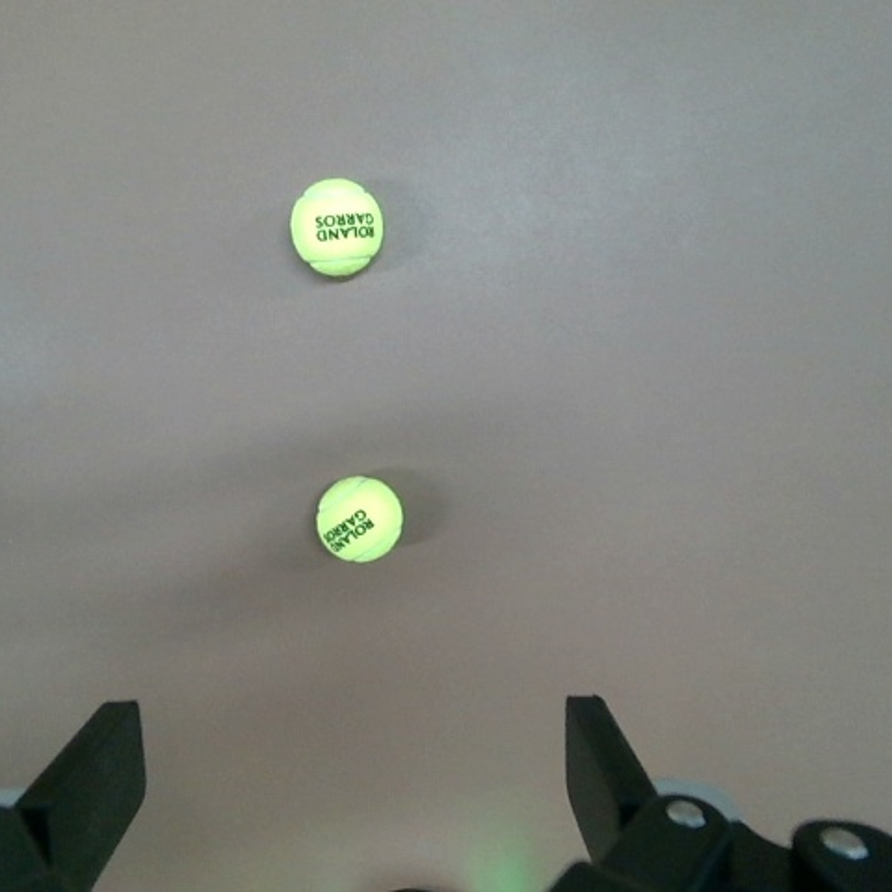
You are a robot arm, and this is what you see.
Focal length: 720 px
Report the depth value at the tennis ball near (337, 227). (Unit: centimetres) It's about 50.5 cm away.
What side-to-side motion aligns the claw with the tennis ball near (337, 227) (centimetres)? I'd say 3.1 cm left.
